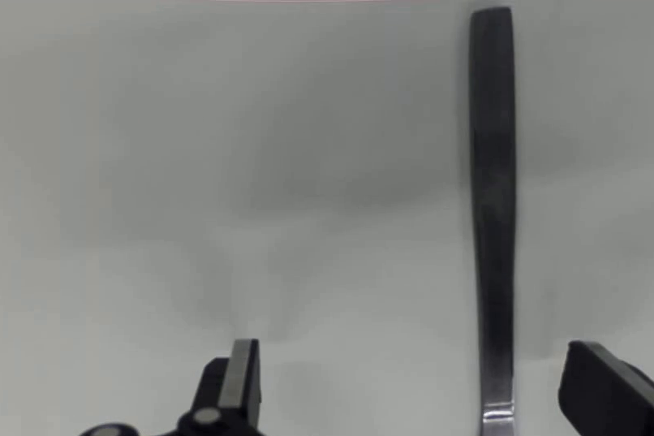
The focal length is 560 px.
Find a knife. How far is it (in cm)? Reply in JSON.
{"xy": [493, 210], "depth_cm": 15.8}
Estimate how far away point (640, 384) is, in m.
0.127
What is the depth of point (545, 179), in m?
0.156
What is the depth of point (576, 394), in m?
0.150
